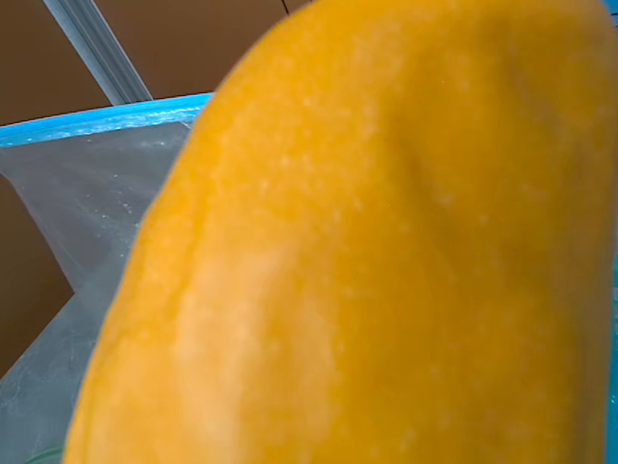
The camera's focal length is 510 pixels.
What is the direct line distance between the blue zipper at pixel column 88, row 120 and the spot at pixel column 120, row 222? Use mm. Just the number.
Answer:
62
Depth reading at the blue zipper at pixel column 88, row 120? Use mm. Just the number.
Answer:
269
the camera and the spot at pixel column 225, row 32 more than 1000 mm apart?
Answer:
No
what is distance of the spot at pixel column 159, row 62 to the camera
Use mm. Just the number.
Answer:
740
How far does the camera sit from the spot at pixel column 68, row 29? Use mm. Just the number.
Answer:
723
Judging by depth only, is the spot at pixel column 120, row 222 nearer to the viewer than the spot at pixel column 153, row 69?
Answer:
Yes
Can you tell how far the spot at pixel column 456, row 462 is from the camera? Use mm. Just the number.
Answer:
58
